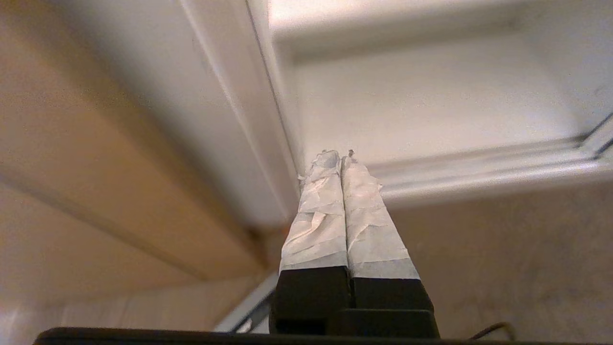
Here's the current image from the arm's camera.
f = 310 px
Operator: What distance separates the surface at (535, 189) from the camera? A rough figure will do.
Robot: The surface at (535, 189) has a depth from the camera of 0.82 metres.
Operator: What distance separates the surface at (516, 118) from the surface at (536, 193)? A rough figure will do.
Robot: The estimated distance from the surface at (536, 193) to the surface at (516, 118) is 0.23 metres.
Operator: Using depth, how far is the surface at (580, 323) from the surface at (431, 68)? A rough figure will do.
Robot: The surface at (431, 68) lies at a distance from the surface at (580, 323) of about 0.80 metres.
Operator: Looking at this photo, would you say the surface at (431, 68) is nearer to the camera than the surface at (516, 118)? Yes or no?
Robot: no
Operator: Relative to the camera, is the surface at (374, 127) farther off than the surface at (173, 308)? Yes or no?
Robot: yes
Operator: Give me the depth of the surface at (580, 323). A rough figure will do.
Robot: As far as I can tell, the surface at (580, 323) is 0.70 metres from the camera.
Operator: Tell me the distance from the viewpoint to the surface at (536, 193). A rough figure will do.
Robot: The surface at (536, 193) lies at roughly 0.83 metres from the camera.
